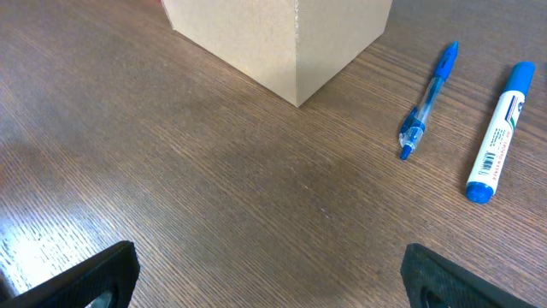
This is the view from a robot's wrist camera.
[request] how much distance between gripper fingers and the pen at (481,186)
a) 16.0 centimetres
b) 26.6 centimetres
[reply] a) 16.0 centimetres
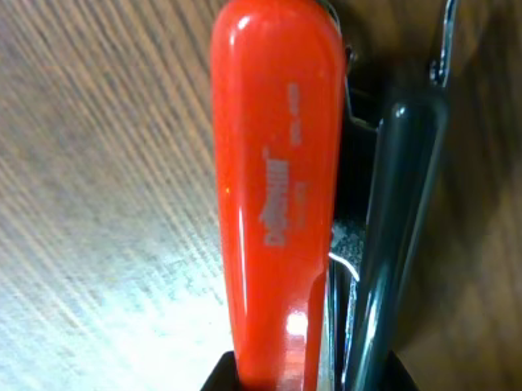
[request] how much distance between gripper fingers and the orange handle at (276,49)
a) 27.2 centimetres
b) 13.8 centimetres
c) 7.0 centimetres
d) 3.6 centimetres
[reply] c) 7.0 centimetres
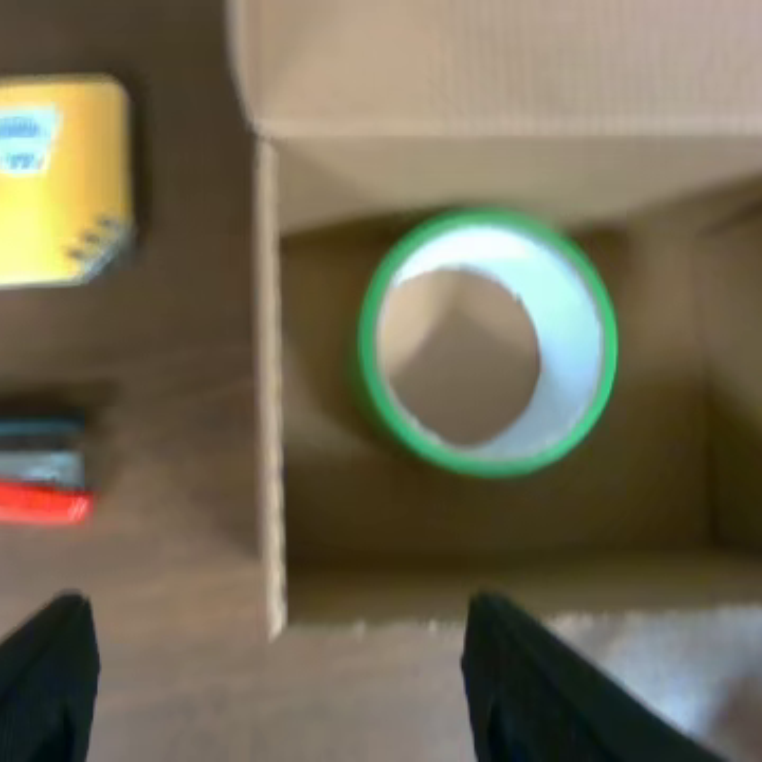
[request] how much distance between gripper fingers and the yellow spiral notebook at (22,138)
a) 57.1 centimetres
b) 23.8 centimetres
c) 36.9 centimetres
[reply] b) 23.8 centimetres
